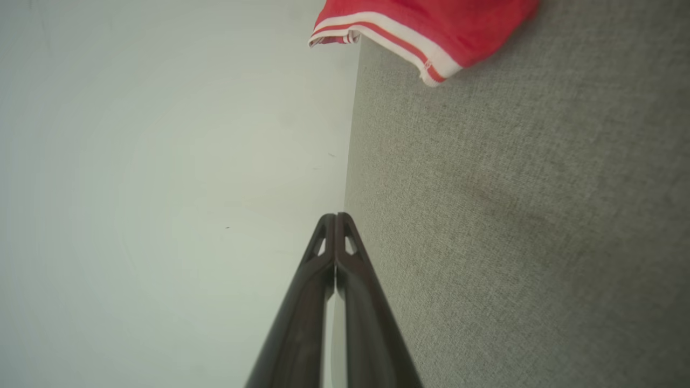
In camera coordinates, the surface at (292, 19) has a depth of 44cm.
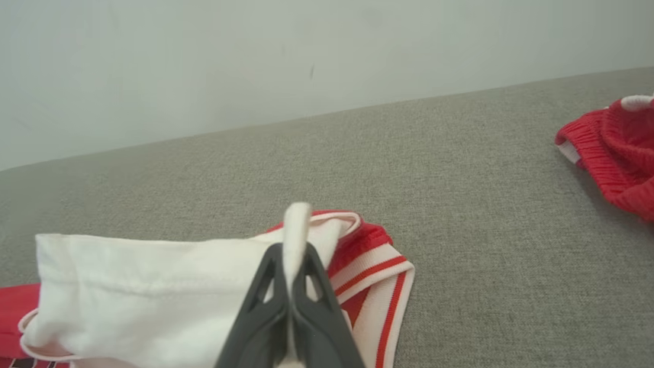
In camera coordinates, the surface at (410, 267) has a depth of 19cm.
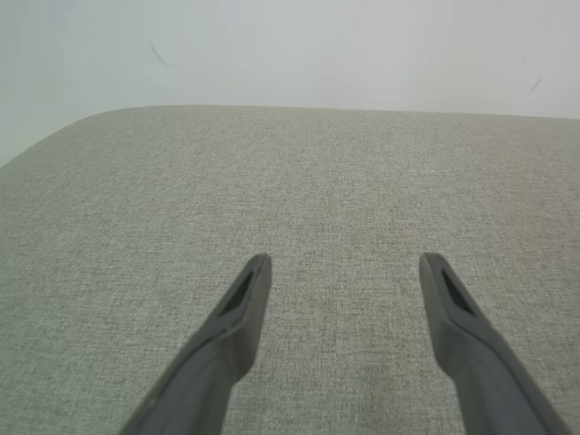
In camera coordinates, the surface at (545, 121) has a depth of 36cm.
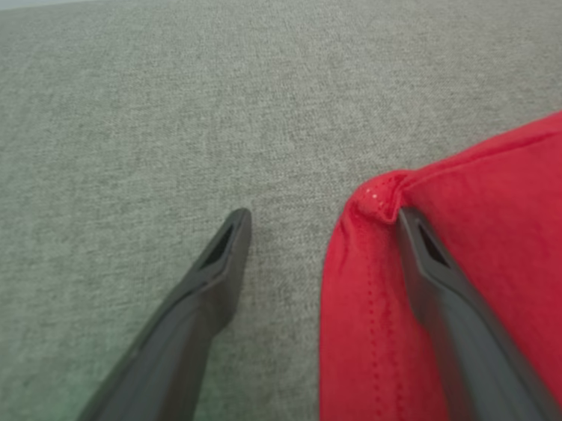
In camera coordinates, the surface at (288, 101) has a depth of 13cm.
